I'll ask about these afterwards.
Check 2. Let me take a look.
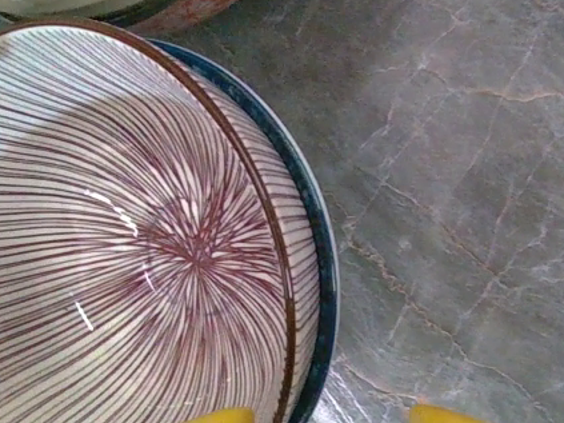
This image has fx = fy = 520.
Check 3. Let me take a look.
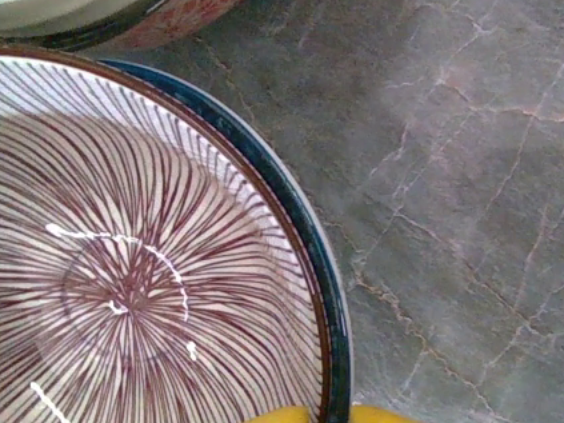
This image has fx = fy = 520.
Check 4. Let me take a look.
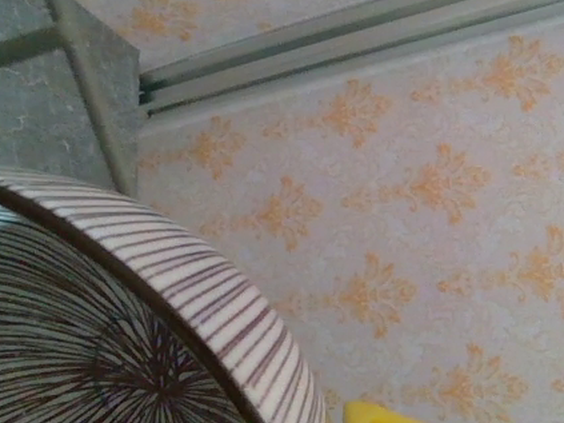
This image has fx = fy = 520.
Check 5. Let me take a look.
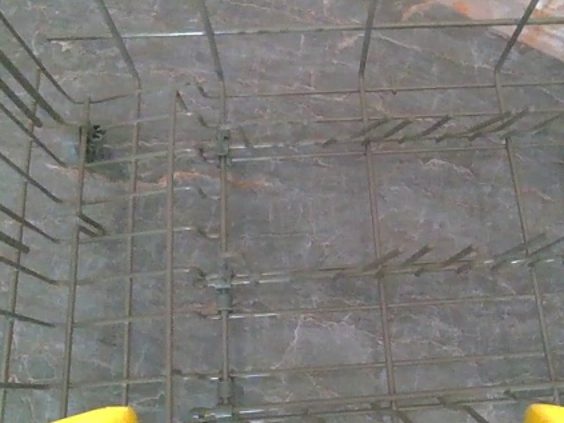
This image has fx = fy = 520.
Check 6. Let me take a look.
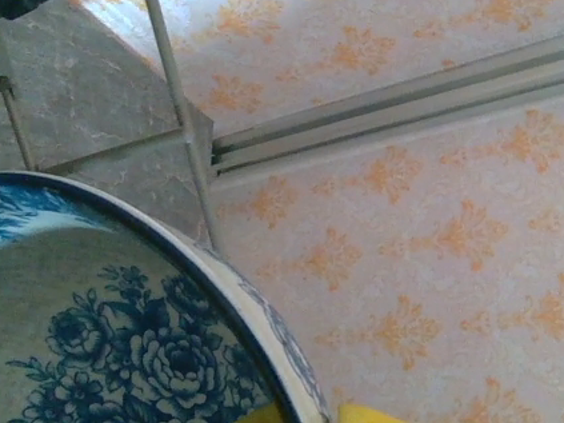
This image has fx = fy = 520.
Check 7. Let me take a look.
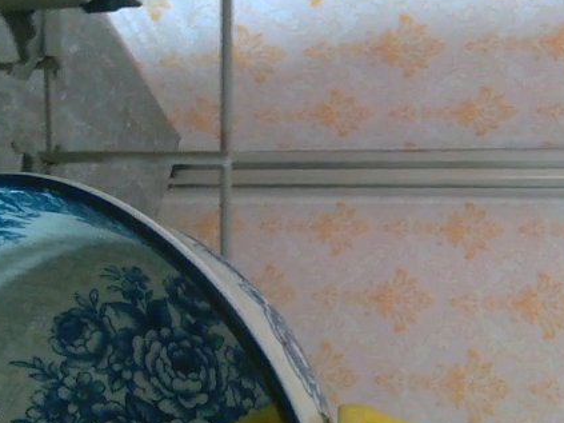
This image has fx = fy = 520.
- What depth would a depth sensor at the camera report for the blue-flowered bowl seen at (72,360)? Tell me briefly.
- 5.1in from the camera.
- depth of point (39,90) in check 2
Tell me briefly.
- I'd say 5.2in.
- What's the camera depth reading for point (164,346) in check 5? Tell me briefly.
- Roughly 15.1in from the viewpoint.
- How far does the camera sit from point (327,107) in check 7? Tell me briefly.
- Close to 18.4in.
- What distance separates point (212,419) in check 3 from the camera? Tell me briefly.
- Estimated at 5.2in.
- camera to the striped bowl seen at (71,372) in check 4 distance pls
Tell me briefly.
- It's roughly 4.7in from the lens.
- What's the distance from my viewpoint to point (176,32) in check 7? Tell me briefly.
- Approximately 16.6in.
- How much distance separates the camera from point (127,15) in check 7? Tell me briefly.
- Approximately 16.3in.
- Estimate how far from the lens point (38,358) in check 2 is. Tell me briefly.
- It's roughly 6.1in from the lens.
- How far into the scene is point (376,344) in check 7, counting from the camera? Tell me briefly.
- 17.3in.
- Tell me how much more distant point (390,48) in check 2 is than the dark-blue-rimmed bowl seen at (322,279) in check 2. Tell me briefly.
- Roughly 2.0in farther from the camera.
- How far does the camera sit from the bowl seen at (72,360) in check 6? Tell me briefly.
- It's 5.1in away.
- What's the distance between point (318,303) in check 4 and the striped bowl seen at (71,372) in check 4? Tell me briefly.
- Somewhere around 10.7in.
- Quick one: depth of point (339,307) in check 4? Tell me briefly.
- 14.7in, roughly.
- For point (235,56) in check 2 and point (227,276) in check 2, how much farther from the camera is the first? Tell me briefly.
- About 1.1in further away.
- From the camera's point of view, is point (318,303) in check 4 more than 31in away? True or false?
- false
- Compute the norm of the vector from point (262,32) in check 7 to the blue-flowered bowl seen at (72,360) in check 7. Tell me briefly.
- ~13.0in
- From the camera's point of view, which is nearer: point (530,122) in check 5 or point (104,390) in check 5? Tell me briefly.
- Point (104,390) in check 5, it seems.
